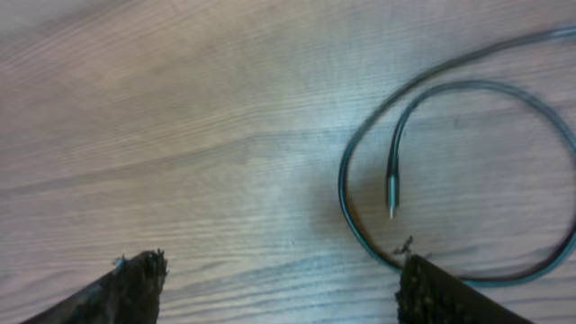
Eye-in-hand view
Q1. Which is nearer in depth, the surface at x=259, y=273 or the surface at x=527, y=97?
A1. the surface at x=527, y=97

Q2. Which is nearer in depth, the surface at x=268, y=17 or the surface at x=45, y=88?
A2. the surface at x=268, y=17

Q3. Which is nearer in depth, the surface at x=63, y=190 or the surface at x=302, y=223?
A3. the surface at x=302, y=223

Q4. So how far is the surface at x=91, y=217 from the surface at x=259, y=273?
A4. 178 millimetres

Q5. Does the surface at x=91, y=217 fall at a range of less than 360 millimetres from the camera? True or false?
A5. true

